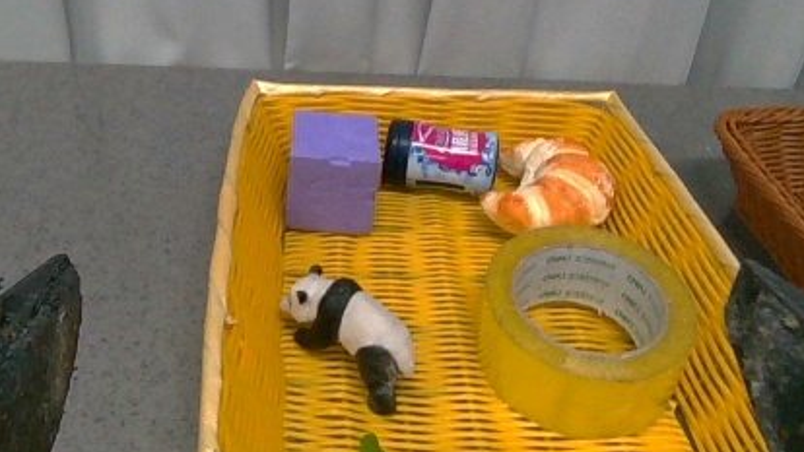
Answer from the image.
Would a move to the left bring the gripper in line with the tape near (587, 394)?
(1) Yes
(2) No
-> 2
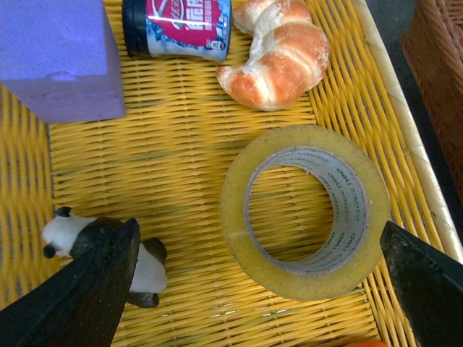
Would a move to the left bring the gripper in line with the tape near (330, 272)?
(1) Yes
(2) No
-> 2
